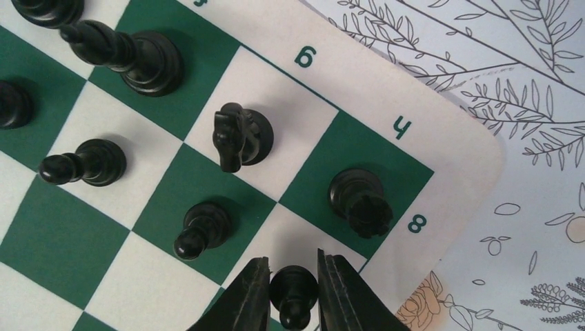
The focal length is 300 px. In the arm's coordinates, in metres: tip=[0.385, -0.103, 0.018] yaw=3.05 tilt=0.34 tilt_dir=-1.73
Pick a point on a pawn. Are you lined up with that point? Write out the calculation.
Pawn: pixel (292, 293)
Spot straight below the gripper: (299, 273)
Gap right in the picture ≈ -0.002 m
Gap up in the picture ≈ -0.003 m
Picture right, in the arm's axes = (cos(yaw), sin(yaw)) = (cos(3.05), sin(3.05)) = (-0.996, 0.091)
Picture up, in the arm's axes = (-sin(yaw), cos(yaw)) = (-0.091, -0.996)
Move = gap right × picture right + gap up × picture up = -0.002 × (-0.996, 0.091) + (-0.003) × (-0.091, -0.996) = (0.002, 0.003) m
Goal = tip + move = (0.385, -0.103) + (0.002, 0.003) = (0.387, -0.100) m
Length of the move = √(0.002² + 0.003²) = 0.004 m
Lined up (within 0.02 m)? 0.004 < 0.02, so yes
